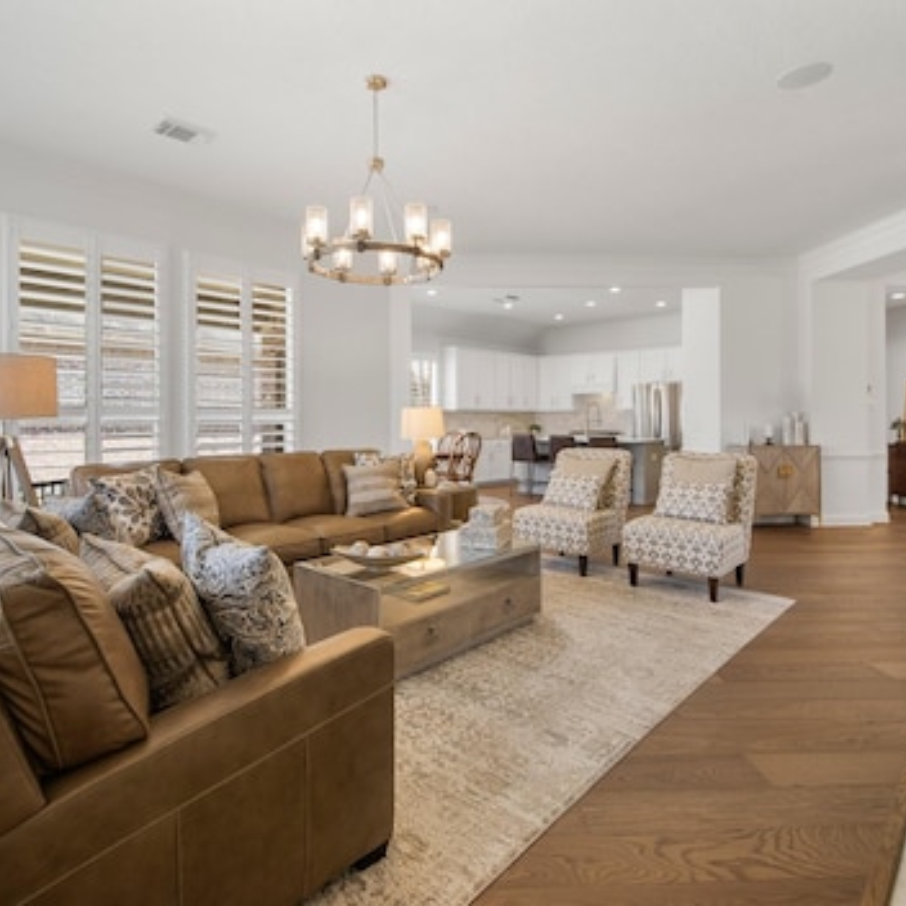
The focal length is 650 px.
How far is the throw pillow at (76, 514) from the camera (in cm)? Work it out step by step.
Opposite edges: (48, 497), (110, 538)
True size ~ 30.8 cm
Apparent size = sqrt((110 - 48)**2 + (538 - 497)**2) = 74 px
Depth = focal length * true size / apparent size = 650 * 30.8 / 74 = 270.5 cm
